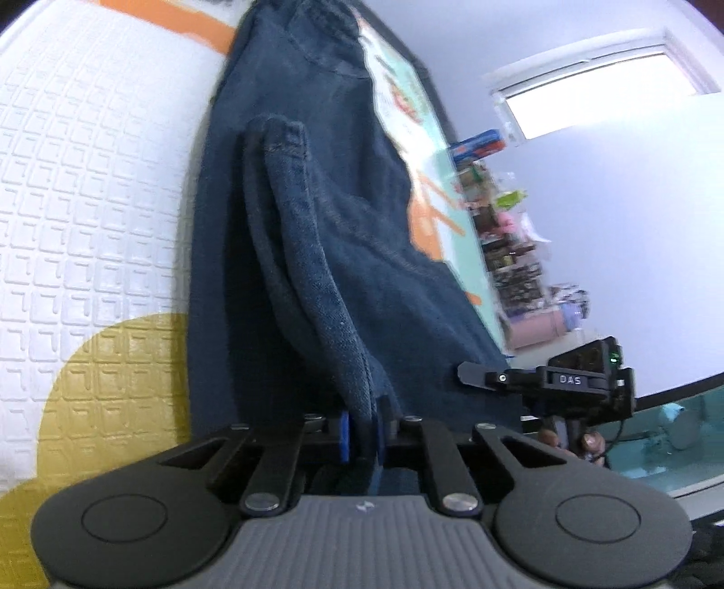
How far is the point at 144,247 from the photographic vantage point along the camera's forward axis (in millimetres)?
146

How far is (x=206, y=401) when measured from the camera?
0.454 ft

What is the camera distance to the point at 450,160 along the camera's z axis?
2.707ft

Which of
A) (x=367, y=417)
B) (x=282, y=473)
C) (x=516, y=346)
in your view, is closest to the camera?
(x=282, y=473)

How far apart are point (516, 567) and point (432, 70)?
2.190 metres

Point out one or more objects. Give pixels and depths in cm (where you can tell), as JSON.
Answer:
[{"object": "window", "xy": [597, 86]}, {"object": "quilted bed cover", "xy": [91, 190], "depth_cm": 12.2}]

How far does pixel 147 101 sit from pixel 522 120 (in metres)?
1.784

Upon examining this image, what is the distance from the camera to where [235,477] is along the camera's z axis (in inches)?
2.74

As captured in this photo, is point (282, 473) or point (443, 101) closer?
point (282, 473)

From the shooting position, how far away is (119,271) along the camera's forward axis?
132 millimetres

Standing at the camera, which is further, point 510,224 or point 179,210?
point 510,224

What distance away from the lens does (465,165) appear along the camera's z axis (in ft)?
2.702

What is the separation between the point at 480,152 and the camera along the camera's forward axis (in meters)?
0.792

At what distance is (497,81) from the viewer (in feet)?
4.712

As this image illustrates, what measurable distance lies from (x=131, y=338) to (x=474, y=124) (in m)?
1.874

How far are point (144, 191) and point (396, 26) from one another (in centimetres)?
192.3

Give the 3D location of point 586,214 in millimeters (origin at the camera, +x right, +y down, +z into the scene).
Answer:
(964, -455, 1235)

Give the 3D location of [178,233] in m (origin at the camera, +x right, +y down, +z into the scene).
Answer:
(-0.104, -0.046, 0.164)
